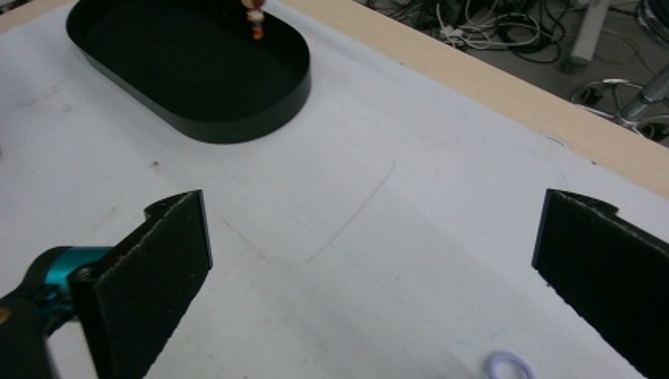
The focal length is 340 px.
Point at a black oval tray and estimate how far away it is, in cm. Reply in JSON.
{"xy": [221, 82], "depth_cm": 34.7}
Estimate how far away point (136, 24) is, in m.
0.406
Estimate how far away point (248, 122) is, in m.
0.289
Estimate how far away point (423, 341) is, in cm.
22.2
